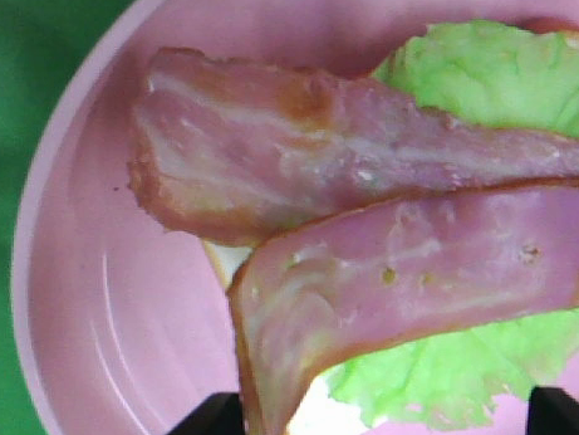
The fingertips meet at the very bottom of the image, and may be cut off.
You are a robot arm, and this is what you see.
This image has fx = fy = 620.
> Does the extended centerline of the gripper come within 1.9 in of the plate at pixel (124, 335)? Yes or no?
no
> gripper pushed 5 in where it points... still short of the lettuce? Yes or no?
no
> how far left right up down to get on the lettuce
right by 1.1 in, up by 2.5 in
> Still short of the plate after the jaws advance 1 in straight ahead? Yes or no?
yes
